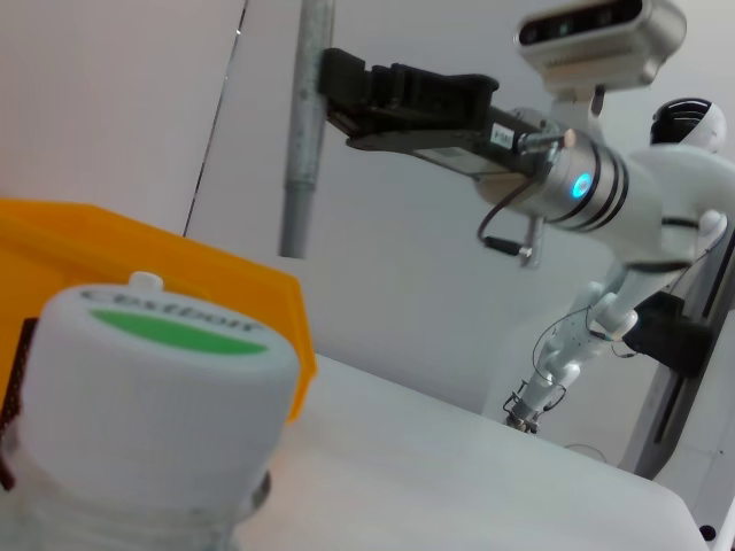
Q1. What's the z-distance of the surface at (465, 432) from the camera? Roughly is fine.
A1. 27 inches

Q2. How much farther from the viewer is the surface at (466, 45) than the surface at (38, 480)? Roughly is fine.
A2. 27 inches

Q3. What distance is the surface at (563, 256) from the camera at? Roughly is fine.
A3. 93 inches

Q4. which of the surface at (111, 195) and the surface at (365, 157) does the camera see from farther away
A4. The surface at (365, 157)

